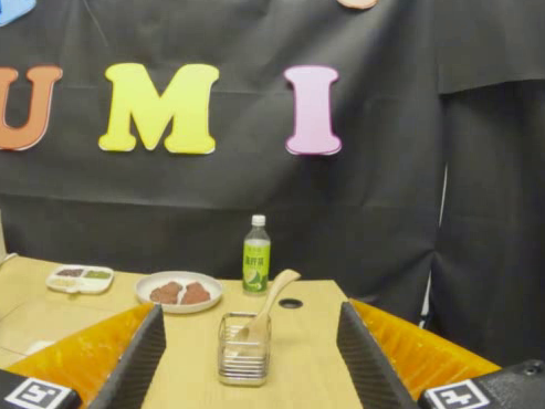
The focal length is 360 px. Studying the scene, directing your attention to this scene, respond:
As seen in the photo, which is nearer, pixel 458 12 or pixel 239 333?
pixel 239 333

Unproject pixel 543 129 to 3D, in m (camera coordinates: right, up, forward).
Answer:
(0.671, 0.181, 0.663)

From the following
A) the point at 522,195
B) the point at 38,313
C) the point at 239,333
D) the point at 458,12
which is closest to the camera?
the point at 239,333

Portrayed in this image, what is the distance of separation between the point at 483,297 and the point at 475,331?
120 mm

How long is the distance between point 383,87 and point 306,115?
27.5cm

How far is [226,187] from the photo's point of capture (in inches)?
40.15

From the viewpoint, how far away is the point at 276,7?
0.97 meters

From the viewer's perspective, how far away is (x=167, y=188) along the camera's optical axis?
100.3 centimetres

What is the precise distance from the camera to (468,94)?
2.961ft

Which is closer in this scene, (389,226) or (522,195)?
(522,195)

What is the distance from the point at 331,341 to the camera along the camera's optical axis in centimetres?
63.6

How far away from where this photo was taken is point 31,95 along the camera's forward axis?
864 millimetres

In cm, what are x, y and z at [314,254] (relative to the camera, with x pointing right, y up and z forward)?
(13.0, -17.7, 107.7)

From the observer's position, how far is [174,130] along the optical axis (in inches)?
39.09

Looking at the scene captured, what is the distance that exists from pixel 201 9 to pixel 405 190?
36.10 inches

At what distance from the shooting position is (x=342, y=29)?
98.4cm

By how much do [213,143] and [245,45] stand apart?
363 mm

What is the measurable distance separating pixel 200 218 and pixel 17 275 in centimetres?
56.5

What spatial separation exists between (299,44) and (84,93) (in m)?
0.69

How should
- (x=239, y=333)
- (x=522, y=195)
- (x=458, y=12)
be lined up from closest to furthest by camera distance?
(x=239, y=333) → (x=522, y=195) → (x=458, y=12)

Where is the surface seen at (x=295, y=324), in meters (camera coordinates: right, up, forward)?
(0.052, -0.286, 0.703)

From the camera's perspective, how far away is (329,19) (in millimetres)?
979

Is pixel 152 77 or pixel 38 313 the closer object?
pixel 38 313
